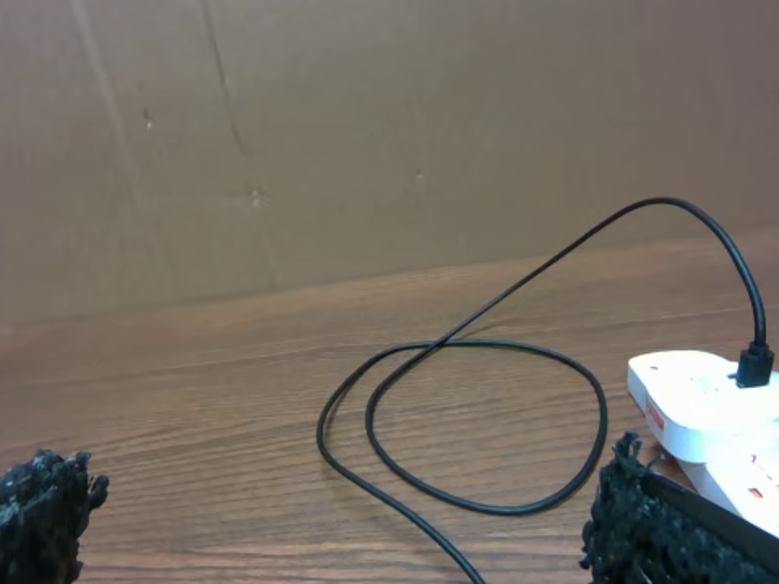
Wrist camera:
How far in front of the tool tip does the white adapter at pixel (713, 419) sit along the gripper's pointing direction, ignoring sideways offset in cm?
14.5 cm.

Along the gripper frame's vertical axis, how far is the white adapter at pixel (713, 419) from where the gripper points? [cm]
10.0 cm down.

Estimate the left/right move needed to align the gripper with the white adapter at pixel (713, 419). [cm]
18.7 cm to the right.

